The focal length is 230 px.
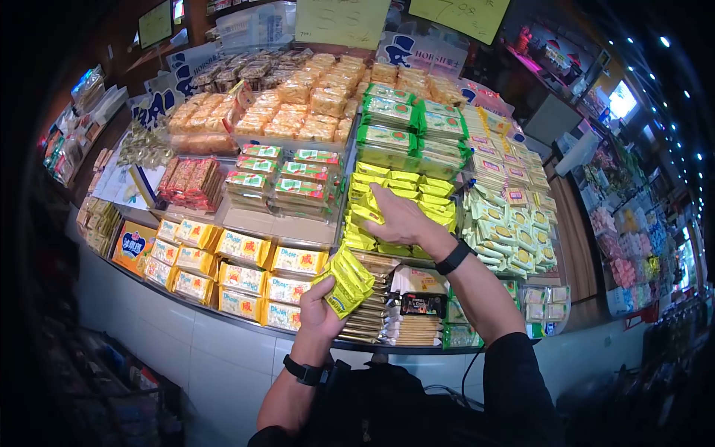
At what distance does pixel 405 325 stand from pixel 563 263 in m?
0.781

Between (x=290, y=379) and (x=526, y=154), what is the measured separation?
109.8 centimetres

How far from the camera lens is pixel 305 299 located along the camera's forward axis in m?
0.329

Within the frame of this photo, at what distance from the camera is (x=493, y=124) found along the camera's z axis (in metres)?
0.744

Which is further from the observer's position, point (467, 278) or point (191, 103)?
point (191, 103)

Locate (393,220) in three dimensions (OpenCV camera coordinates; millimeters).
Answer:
(32, -16, 389)

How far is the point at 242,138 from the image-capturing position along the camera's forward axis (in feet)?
1.498

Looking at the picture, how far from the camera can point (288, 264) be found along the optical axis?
49.6 cm

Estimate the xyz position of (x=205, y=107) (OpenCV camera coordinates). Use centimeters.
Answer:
(-49.7, -36.2, 46.5)

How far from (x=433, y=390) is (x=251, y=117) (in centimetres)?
167.2

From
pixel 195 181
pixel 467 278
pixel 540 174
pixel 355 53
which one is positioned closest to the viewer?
pixel 467 278

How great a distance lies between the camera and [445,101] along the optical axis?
0.586 meters

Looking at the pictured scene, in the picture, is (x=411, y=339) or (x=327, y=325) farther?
(x=411, y=339)

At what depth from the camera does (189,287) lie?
42.6 cm

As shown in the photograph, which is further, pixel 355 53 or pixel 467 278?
pixel 355 53

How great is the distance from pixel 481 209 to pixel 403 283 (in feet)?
0.832

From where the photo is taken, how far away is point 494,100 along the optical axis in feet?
3.921

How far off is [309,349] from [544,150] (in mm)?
1266

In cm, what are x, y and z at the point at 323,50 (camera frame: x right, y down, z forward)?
(-16.9, -59.8, 57.5)

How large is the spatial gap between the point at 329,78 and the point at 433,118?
298 mm

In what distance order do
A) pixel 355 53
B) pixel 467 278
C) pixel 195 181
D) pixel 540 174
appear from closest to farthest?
pixel 467 278
pixel 195 181
pixel 355 53
pixel 540 174

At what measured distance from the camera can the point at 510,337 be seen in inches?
10.39

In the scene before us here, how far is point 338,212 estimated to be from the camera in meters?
0.527
